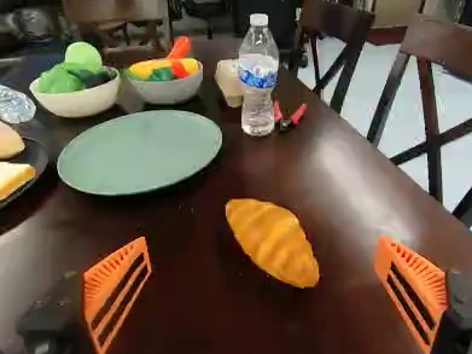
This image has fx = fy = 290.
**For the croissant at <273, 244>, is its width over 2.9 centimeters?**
yes

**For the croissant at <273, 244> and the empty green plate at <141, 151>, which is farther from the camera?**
empty green plate

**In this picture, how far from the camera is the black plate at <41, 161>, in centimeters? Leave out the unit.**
45.9

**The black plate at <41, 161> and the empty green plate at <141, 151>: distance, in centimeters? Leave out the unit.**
15.5

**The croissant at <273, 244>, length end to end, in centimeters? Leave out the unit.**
10.9

